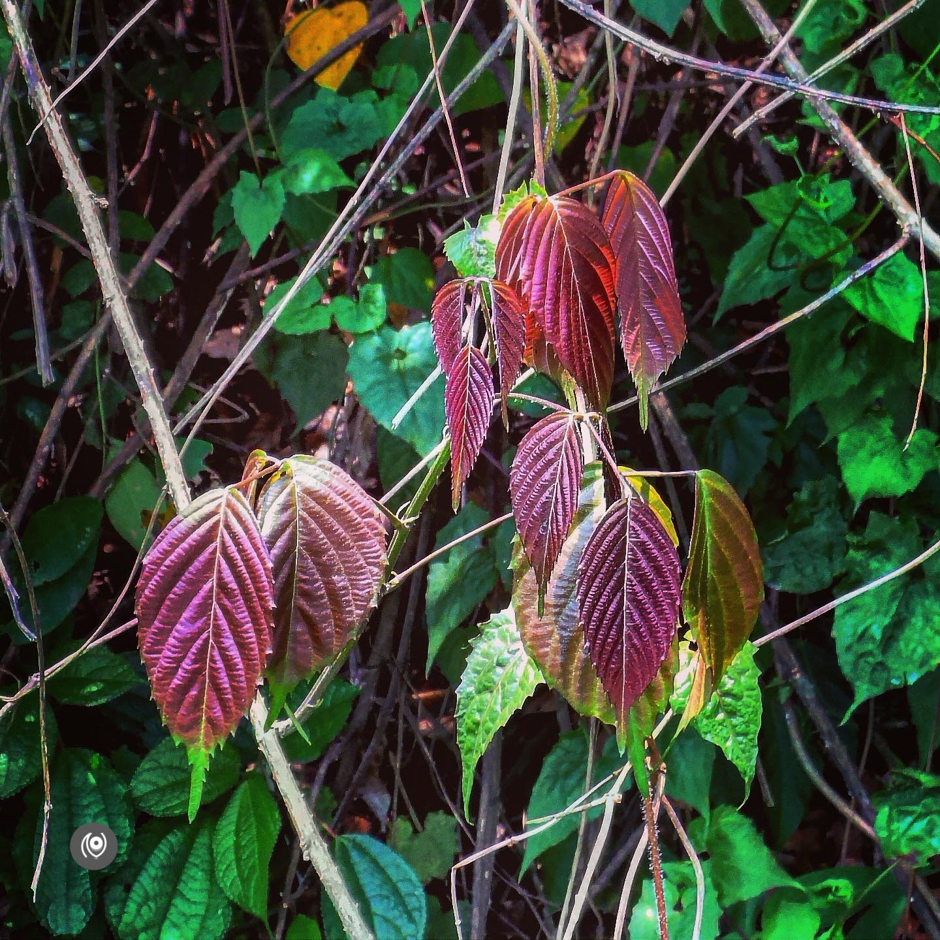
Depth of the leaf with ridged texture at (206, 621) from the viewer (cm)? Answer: About 42.7 cm
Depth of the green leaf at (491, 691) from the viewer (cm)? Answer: About 54.7 cm
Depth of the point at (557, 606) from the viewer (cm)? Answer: About 46.7 cm
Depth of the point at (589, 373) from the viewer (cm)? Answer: About 44.5 cm
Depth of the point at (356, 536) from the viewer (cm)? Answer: About 44.1 cm
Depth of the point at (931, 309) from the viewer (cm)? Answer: About 70.6 cm
